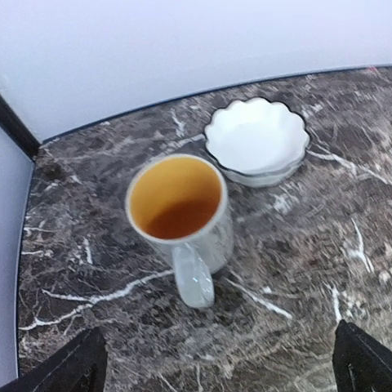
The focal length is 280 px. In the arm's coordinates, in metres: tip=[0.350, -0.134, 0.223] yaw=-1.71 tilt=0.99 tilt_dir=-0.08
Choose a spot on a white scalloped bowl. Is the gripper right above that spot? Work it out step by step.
White scalloped bowl: at (257, 143)
Spot straight below the gripper: (237, 352)
Error right in the image: about 0.041 m
Error up in the image: about 0.270 m
Image right, in the arm's axes = (cos(yaw), sin(yaw)) = (cos(-1.71), sin(-1.71)) = (-0.139, -0.990)
Image up, in the arm's axes = (-sin(yaw), cos(yaw)) = (0.990, -0.139)
Move = error right * image right + error up * image up = 0.041 * (-0.139, -0.990) + 0.270 * (0.990, -0.139) = (0.262, -0.078) m
Goal = tip + move = (0.350, -0.134) + (0.262, -0.078) = (0.612, -0.212) m
Length of the move = sqrt(0.262^2 + (-0.078)^2) = 0.273 m
Lined up (within 0.02 m)? 0.273 >= 0.02, so no
